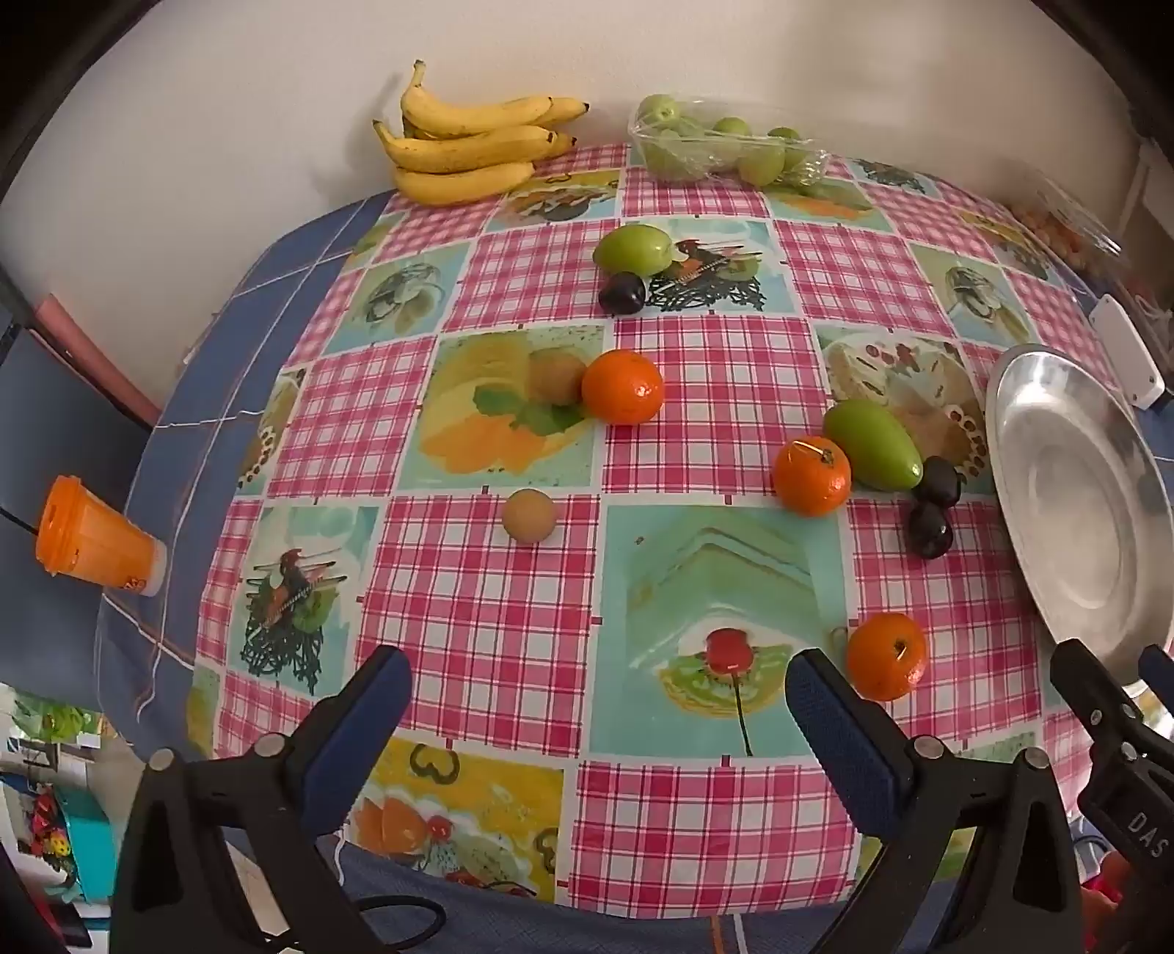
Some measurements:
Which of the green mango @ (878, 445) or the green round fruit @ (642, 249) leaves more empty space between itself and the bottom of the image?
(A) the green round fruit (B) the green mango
A
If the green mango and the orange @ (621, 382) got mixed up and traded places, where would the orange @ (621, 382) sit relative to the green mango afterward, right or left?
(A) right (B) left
A
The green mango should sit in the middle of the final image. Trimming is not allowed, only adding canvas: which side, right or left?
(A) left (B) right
B
